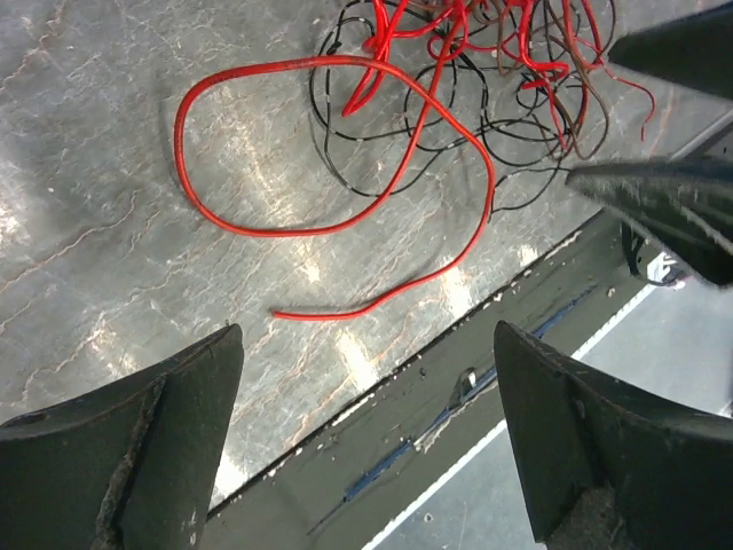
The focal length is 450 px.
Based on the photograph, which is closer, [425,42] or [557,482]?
[557,482]

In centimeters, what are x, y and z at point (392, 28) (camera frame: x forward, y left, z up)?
(20.2, -0.8, 11.2)

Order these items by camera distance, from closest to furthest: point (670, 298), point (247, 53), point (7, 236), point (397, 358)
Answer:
point (7, 236)
point (247, 53)
point (397, 358)
point (670, 298)

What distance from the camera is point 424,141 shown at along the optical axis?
246 mm

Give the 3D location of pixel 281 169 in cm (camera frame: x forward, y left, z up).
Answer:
(20.8, 4.3, 5.0)

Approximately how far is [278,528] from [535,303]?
0.784 ft

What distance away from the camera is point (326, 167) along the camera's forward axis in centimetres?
22.0

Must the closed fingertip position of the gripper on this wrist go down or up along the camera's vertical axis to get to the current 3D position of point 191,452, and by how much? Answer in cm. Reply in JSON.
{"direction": "down", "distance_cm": 2.2}

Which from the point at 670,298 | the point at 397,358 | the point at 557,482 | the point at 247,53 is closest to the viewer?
the point at 557,482

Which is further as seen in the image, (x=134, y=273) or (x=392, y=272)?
(x=392, y=272)

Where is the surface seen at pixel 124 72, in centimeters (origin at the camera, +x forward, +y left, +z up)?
(16.4, 9.2, 7.5)

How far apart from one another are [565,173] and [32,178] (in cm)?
30.8

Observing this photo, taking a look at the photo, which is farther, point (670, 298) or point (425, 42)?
point (670, 298)

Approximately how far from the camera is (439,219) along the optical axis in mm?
269

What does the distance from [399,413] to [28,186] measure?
236 millimetres

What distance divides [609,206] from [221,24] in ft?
0.585

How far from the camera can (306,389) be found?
0.838 ft

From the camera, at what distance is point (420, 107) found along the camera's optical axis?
238mm

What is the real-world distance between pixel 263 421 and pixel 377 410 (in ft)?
0.252

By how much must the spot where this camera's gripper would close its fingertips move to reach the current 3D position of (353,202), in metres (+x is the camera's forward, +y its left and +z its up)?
(0.085, 0.008, 0.058)

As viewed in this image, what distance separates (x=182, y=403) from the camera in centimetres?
10.1

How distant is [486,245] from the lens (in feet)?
0.981

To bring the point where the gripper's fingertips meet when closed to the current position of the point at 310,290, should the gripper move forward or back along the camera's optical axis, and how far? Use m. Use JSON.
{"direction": "forward", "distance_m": 0.088}

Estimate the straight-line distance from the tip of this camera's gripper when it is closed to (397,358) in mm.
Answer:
143

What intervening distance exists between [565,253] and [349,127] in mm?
214

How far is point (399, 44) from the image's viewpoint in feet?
0.723

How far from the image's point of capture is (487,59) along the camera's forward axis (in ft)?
0.826
